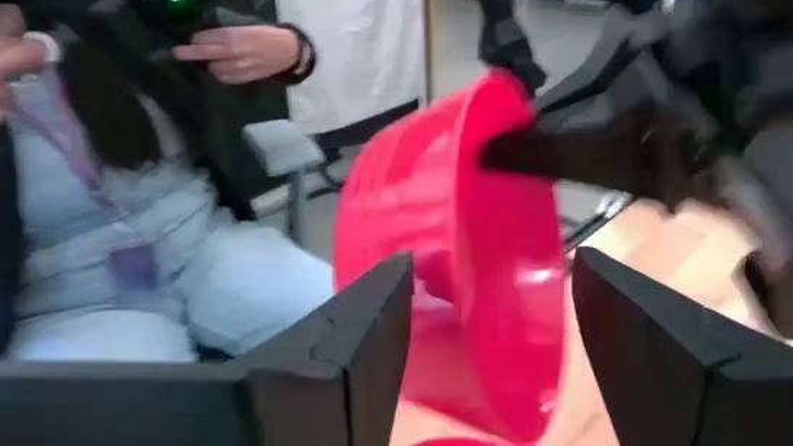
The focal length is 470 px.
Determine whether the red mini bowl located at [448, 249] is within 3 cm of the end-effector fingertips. Yes.
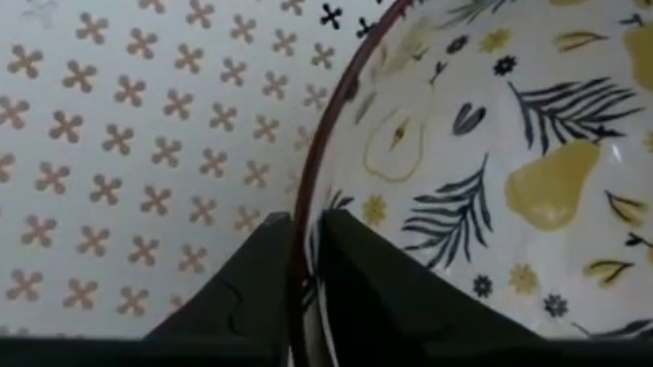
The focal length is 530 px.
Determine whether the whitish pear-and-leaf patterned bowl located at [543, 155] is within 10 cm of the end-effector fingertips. Yes.
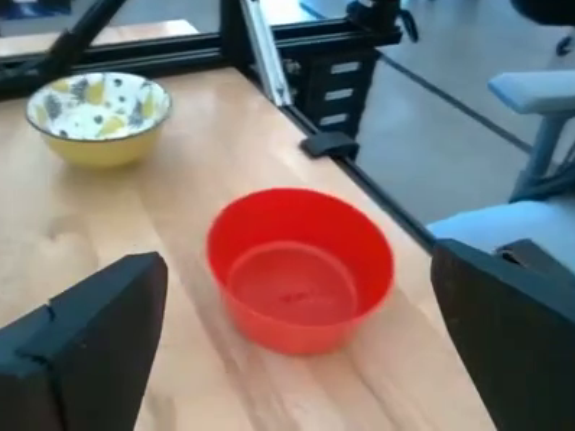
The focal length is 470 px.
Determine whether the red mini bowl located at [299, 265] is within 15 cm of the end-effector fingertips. No.
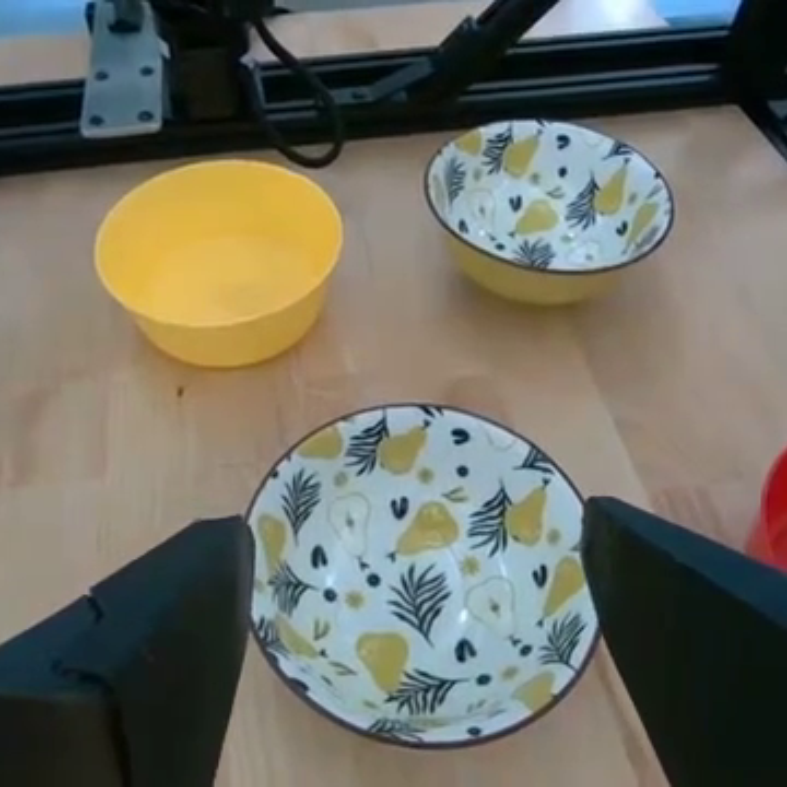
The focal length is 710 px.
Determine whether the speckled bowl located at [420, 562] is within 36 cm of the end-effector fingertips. Yes.
